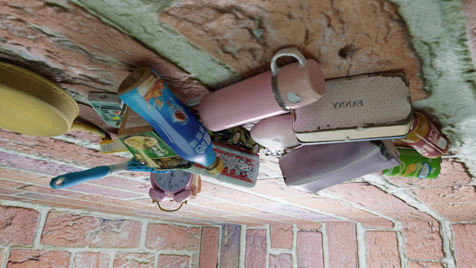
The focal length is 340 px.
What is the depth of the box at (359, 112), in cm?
51.7
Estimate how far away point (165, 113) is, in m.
0.51
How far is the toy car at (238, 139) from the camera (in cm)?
70.2
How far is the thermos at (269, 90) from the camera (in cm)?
50.5
